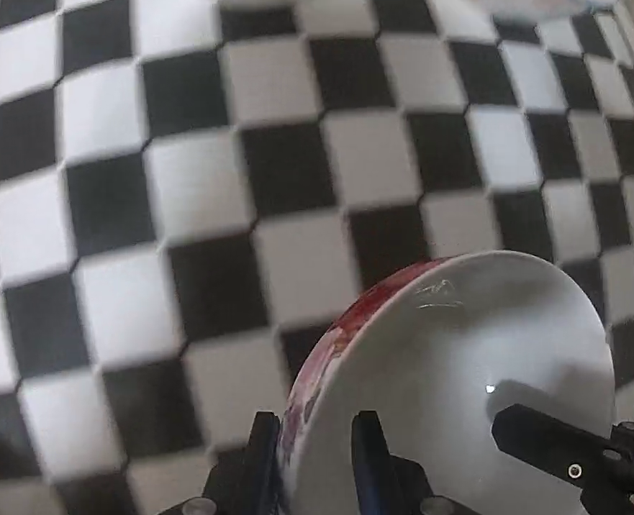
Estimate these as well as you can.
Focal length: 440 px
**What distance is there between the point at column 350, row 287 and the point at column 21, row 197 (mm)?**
153 millimeters.

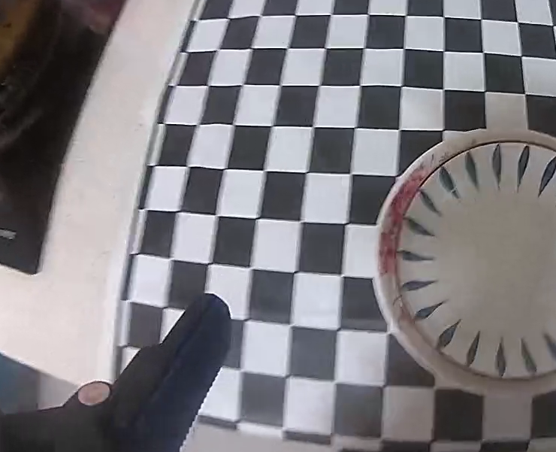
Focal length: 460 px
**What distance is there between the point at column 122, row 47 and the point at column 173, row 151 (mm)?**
174 millimeters.

